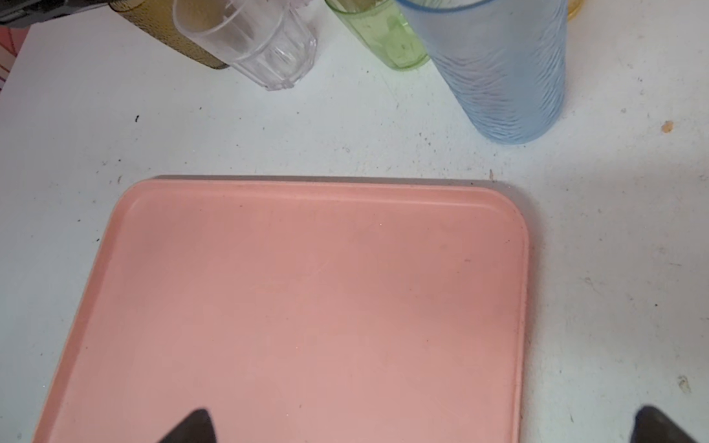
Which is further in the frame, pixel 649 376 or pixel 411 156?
pixel 411 156

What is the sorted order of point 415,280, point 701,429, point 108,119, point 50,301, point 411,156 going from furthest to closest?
point 108,119
point 50,301
point 411,156
point 415,280
point 701,429

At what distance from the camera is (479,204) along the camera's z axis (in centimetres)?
27.9

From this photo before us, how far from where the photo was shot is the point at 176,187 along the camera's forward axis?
0.422 m

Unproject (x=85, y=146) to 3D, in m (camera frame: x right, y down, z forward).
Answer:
(-0.289, -0.081, 0.522)

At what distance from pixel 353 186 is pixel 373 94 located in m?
0.082

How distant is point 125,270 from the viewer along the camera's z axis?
425 millimetres

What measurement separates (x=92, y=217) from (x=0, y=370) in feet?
0.497

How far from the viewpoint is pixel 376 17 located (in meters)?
0.274

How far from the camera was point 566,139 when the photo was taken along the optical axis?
0.863 feet

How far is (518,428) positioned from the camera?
234 mm

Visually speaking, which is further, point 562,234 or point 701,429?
point 562,234

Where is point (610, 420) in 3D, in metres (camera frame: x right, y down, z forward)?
(0.134, 0.097, 0.217)

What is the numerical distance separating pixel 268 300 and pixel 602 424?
231mm

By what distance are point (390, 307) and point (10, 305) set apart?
41.8 centimetres

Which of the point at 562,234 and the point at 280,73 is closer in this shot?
the point at 562,234

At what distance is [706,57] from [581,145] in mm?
90

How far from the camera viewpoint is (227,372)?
0.341 meters

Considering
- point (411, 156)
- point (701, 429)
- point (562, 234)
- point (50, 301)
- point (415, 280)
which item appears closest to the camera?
point (701, 429)

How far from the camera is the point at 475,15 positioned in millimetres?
160

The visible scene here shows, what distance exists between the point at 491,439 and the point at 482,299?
7.1 centimetres

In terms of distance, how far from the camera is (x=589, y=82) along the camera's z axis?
10.43 inches

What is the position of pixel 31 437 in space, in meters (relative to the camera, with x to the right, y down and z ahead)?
(-0.253, 0.160, 0.406)
